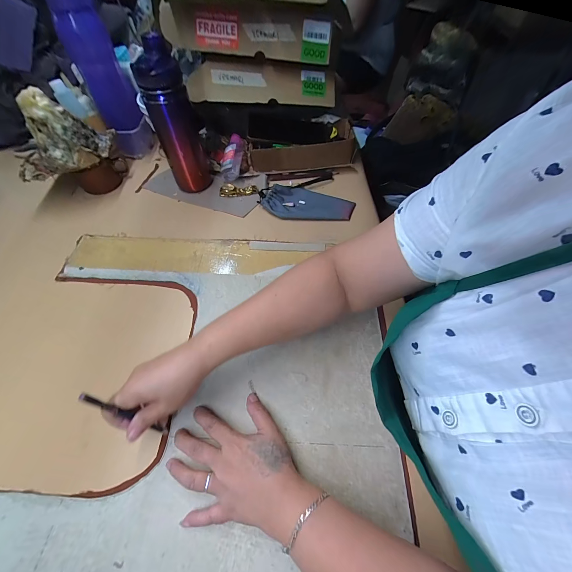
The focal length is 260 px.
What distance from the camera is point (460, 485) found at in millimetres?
183

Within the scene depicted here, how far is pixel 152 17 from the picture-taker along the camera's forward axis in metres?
0.586

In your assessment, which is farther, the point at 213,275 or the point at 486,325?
the point at 213,275

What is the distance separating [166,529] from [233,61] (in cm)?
71.1

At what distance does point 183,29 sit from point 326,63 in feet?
0.870

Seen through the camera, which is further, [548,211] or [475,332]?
[475,332]

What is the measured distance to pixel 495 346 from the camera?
175 millimetres

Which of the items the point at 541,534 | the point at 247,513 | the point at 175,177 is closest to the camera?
the point at 541,534

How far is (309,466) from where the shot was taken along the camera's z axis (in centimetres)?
30.1

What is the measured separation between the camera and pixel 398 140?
0.743 meters

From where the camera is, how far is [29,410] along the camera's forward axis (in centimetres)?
36.0

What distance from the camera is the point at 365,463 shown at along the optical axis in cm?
30.2

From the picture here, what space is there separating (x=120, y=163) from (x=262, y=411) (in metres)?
0.557

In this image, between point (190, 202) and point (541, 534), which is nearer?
point (541, 534)

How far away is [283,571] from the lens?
25.7 cm

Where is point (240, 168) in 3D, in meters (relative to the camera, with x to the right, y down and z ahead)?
(-0.097, -0.252, 0.566)

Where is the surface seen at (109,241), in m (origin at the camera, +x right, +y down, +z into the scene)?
(-0.317, -0.079, 0.473)

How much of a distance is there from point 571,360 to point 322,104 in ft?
1.922

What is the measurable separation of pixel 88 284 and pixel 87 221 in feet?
0.600

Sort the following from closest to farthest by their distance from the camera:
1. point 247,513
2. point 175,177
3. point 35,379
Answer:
1. point 247,513
2. point 35,379
3. point 175,177

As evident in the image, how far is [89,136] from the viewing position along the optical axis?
0.488 m

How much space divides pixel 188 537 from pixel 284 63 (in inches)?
28.75

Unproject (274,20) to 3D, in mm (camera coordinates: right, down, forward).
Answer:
(-20, -464, 461)
